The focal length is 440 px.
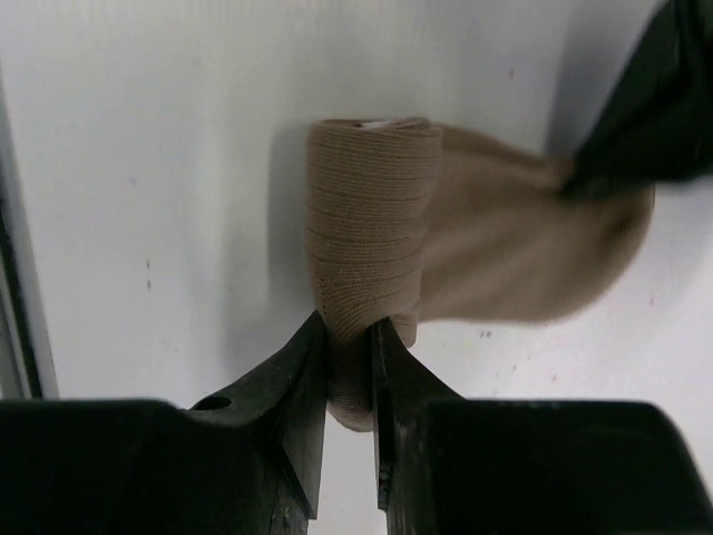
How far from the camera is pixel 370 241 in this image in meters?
0.12

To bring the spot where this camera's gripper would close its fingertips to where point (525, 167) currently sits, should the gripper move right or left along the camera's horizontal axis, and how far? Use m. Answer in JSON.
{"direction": "right", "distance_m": 0.067}

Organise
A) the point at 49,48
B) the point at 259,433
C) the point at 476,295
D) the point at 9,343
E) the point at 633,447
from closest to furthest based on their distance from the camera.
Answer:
1. the point at 633,447
2. the point at 259,433
3. the point at 49,48
4. the point at 9,343
5. the point at 476,295

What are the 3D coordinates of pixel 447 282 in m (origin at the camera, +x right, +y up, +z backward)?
(0.033, -0.007, -0.178)

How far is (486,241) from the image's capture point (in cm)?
17.7

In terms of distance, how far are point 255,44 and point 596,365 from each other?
23.7cm

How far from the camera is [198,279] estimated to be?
0.16 meters

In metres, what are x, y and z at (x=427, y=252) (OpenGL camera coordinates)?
(0.023, 0.005, -0.167)

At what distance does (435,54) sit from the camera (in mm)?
147

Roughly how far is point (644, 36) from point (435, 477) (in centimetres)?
14.5

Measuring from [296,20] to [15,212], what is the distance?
104 mm

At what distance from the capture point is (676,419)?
0.30 metres

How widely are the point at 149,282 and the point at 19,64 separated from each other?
0.07m

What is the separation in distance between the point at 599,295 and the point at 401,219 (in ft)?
0.44

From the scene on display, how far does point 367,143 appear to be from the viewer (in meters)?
0.11

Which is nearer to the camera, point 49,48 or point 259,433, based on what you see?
point 259,433

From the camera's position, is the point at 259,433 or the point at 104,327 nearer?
the point at 259,433

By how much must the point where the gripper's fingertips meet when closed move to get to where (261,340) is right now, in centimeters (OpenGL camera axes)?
(-3.7, -1.2, -2.8)

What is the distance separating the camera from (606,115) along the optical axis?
0.15 metres

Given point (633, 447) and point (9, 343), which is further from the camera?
point (9, 343)

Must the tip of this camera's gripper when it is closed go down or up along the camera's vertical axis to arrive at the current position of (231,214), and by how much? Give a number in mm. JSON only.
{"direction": "up", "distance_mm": 36}

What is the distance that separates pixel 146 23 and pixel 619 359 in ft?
0.90

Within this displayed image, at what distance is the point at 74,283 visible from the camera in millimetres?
146

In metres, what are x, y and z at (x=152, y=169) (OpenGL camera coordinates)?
(-0.068, 0.030, -0.138)

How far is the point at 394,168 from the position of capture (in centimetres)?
11.8

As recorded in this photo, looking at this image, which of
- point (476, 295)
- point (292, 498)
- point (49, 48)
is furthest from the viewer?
point (476, 295)

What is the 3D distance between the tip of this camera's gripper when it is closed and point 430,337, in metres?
0.07
